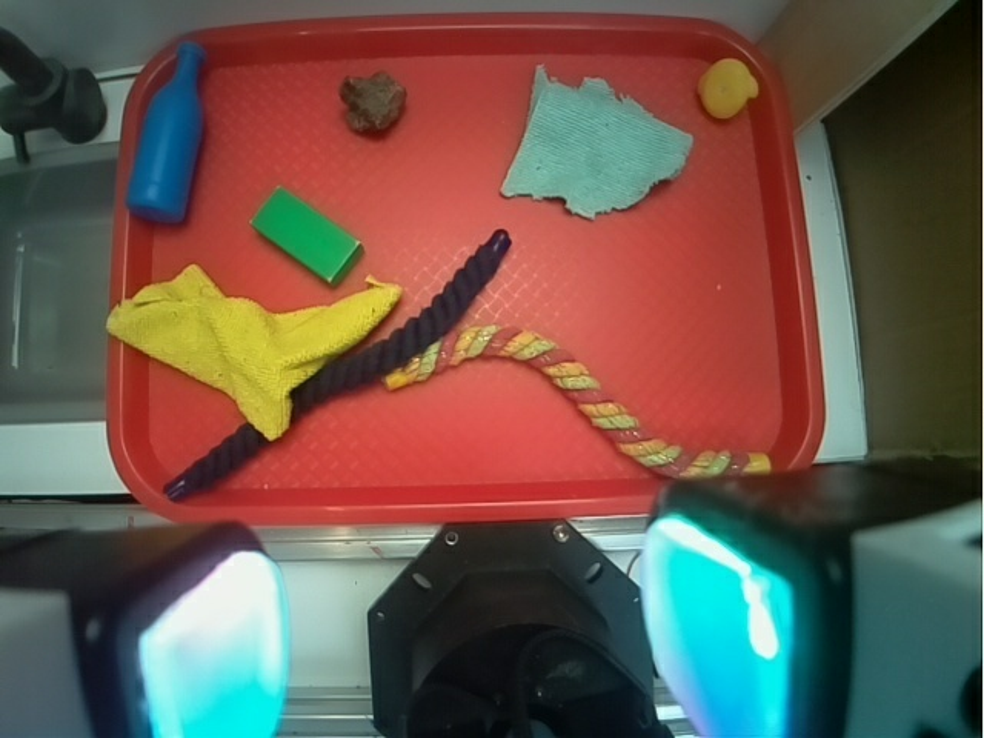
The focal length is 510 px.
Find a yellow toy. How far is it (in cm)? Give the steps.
Pixel: (729, 88)
Edges: (703, 108), (747, 68)
Size in the image = sqrt((747 - 703)^2 + (108 - 68)^2) = 59 px
Real size: about 3.7 cm
Distance = focal length * real size / size in the image = 510 * 3.7 / 59 = 32.0 cm
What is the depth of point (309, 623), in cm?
29.8
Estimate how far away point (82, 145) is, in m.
0.32
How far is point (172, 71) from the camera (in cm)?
30.1
